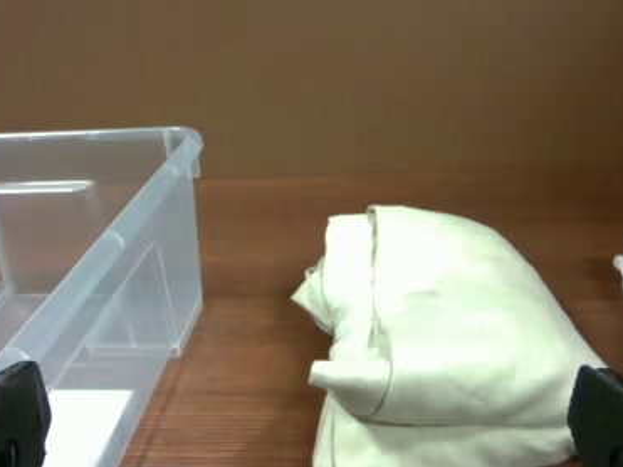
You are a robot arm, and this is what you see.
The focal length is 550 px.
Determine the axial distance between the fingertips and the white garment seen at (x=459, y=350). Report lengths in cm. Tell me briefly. 14.0 centimeters from the fingertips.
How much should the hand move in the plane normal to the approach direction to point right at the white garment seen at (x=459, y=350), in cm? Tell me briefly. It's 6.6 centimeters right and 11.1 centimeters down.
